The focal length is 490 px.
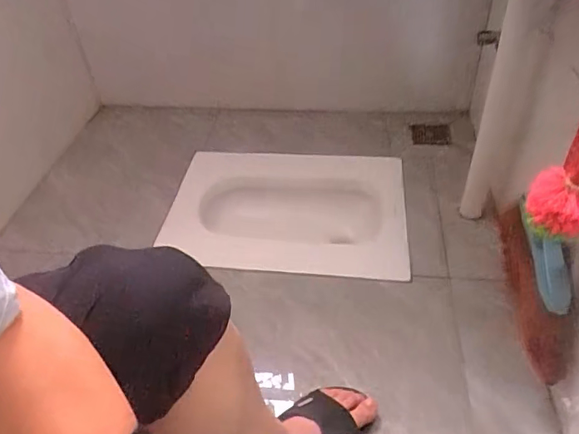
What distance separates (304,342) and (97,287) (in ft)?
1.811

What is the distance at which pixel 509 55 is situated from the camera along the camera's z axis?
866 millimetres

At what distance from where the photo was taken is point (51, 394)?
26.9cm

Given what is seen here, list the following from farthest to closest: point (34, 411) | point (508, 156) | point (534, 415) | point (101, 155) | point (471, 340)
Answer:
point (101, 155), point (508, 156), point (471, 340), point (534, 415), point (34, 411)

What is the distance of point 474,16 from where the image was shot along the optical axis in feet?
3.237

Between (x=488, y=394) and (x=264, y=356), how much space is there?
0.366 metres

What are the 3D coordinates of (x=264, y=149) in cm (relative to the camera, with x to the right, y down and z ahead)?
(-7.5, -20.6, 149.4)

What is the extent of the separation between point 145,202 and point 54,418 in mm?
1053

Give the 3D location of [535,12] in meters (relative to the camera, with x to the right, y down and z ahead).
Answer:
(0.390, -0.325, 0.778)

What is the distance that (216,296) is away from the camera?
0.381 m

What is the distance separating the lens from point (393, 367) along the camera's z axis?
2.732 ft

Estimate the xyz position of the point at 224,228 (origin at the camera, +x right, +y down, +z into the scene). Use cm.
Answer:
(-16.1, 2.8, 120.8)

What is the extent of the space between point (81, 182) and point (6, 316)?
1.159m

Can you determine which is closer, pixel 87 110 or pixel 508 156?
pixel 508 156

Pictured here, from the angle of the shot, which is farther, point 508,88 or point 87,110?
point 87,110

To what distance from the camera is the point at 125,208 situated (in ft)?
4.178

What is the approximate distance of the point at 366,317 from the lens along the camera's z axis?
0.925 m

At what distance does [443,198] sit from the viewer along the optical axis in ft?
3.754

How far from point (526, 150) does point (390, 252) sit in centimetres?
34.8

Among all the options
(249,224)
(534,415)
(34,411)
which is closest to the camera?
(34,411)

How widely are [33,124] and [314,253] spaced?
0.849 m

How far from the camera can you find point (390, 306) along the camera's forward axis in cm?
94.5

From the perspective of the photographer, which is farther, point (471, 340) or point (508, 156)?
point (508, 156)
